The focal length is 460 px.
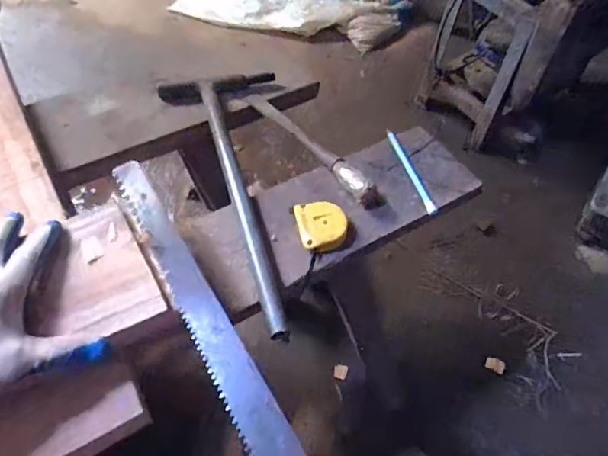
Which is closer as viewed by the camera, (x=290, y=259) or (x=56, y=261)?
(x=56, y=261)

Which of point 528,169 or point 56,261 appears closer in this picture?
point 56,261

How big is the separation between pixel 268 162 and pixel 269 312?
87.5 centimetres

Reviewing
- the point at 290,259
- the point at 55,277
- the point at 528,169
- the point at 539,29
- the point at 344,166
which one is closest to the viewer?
the point at 55,277

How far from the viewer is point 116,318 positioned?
40.2cm

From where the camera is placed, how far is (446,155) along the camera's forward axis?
0.619 m

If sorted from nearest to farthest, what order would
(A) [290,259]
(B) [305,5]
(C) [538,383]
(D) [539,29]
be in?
1. (A) [290,259]
2. (C) [538,383]
3. (D) [539,29]
4. (B) [305,5]

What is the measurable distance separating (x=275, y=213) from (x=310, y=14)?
1.170 metres

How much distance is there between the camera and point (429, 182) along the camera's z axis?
1.911ft

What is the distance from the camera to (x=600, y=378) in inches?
37.82

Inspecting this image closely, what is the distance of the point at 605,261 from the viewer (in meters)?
1.003

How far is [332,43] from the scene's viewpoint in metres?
1.524

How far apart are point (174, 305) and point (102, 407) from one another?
98 mm

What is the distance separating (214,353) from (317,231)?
181 millimetres

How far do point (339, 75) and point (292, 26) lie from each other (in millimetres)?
215

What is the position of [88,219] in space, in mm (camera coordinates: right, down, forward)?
(-206, -9, 460)

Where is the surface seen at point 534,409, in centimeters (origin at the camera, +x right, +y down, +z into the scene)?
(43.1, 33.8, 83.2)

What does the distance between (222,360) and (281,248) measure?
0.540ft

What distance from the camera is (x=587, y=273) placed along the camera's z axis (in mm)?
1041

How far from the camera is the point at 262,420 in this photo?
1.180ft

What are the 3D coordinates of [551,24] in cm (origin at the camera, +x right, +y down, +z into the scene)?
(51.9, -42.8, 93.0)

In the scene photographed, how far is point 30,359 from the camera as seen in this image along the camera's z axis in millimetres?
354
